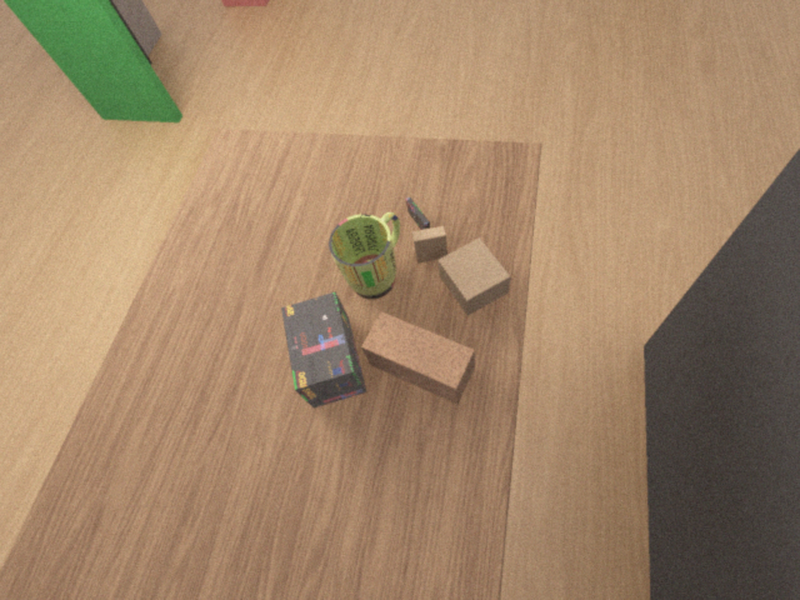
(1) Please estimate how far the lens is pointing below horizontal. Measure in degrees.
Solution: 61 degrees.
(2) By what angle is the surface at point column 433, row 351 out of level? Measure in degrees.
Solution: 0 degrees.
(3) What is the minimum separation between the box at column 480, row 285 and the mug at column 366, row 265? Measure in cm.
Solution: 5.4 cm.
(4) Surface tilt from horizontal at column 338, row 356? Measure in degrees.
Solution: 0 degrees.
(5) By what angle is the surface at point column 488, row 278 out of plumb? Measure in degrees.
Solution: 90 degrees.
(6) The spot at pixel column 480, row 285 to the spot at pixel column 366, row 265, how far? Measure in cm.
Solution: 14.2 cm.
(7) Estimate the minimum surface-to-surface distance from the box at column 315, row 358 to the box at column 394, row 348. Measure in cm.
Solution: 1.2 cm.
